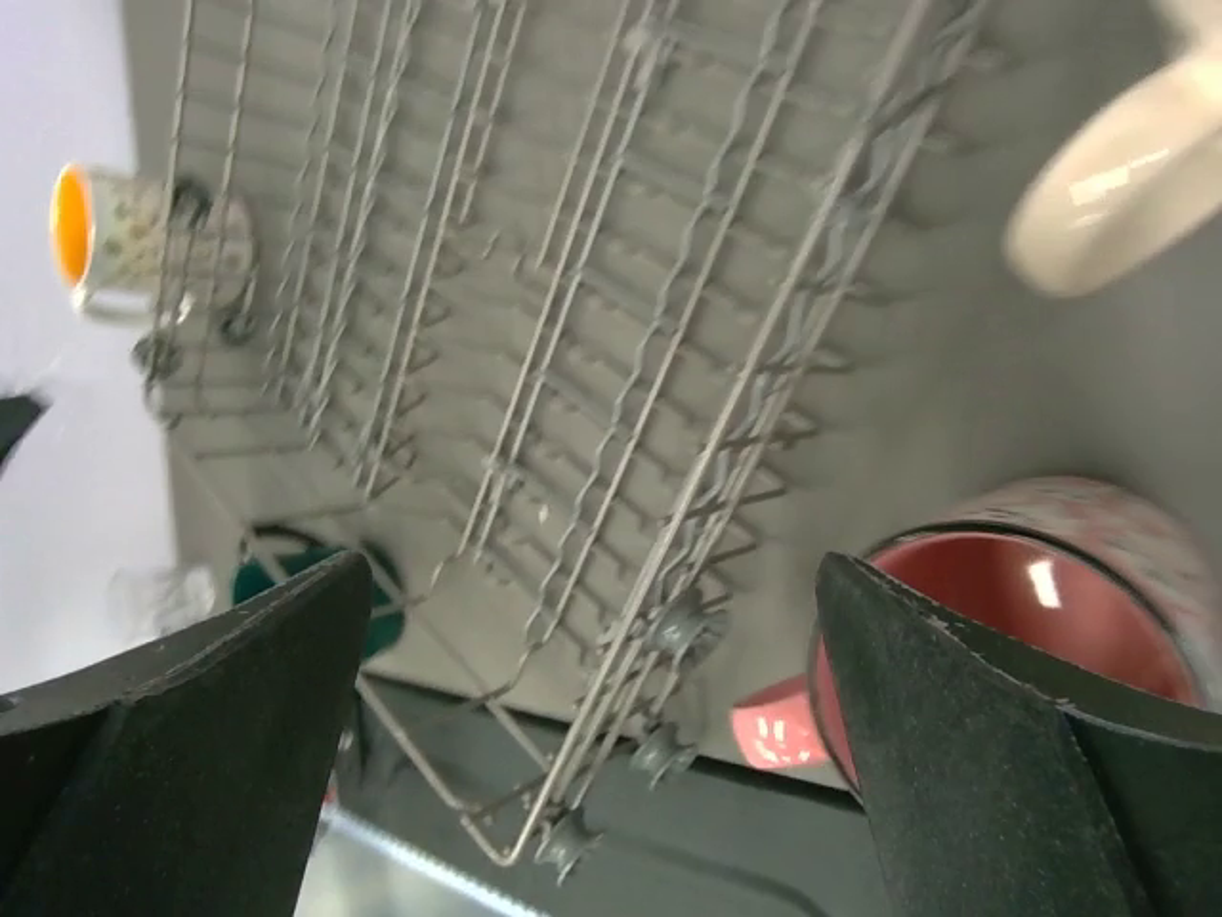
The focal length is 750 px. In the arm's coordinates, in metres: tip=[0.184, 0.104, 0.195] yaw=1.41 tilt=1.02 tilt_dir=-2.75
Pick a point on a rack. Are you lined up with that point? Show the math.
Rack: at (541, 304)
Going straight down, the gripper lands at: (905, 494)
Error right in the picture ≈ -0.195 m
Error up in the picture ≈ 0.089 m
Picture right, in the arm's axes = (cos(yaw), sin(yaw)) = (cos(1.41), sin(1.41)) = (0.160, 0.987)
Picture up, in the arm's axes = (-sin(yaw), cos(yaw)) = (-0.987, 0.160)
Move = error right · picture right + error up · picture up = -0.195 · (0.160, 0.987) + 0.089 · (-0.987, 0.160) = (-0.119, -0.178) m
Target = tip + move = (0.184, 0.104) + (-0.119, -0.178) = (0.065, -0.074) m
Length of the move = √((-0.119)² + (-0.178)²) = 0.214 m
Lined up (within 0.02 m)? 0.214 ≥ 0.02, so no
